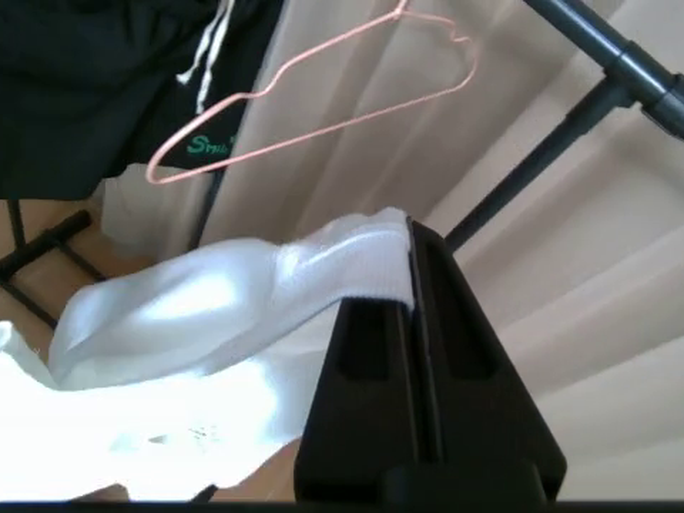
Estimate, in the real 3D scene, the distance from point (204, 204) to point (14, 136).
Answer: 19.4 inches
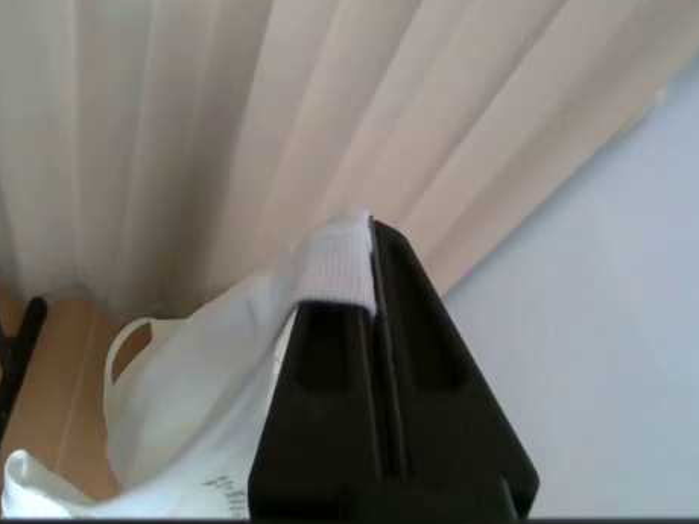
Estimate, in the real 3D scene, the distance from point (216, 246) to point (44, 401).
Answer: 21.0 inches
